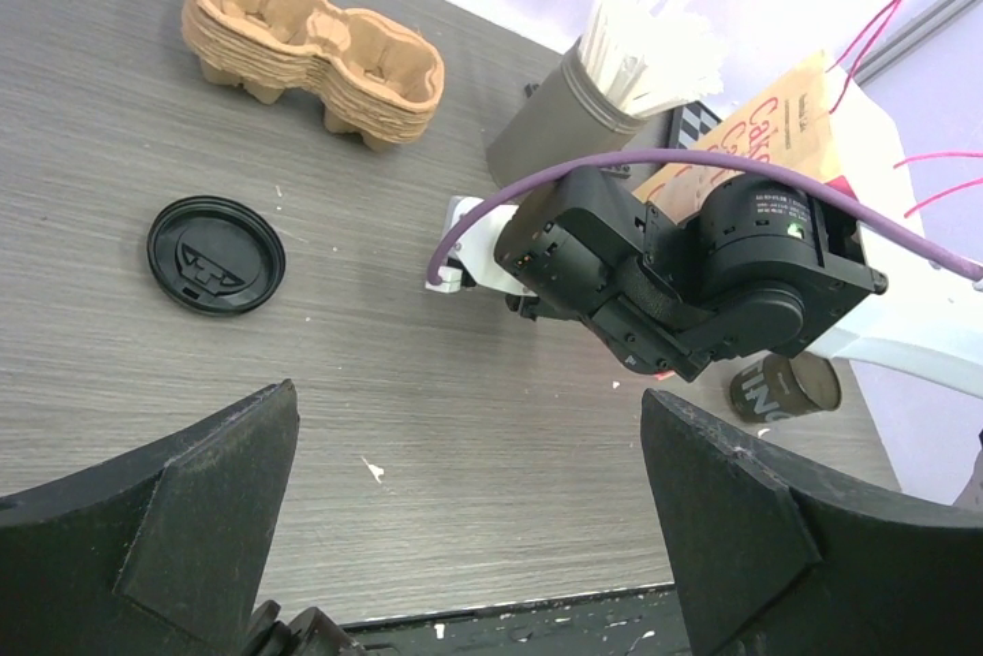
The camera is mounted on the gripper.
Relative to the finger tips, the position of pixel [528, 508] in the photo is lower.
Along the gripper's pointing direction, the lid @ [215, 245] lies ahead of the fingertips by 24.5 cm.
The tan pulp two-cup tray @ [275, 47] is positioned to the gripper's left.
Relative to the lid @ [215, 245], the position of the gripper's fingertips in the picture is lower.
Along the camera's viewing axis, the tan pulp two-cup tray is 45.6 cm out.
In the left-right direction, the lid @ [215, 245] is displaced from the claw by 19.1 cm to the left.
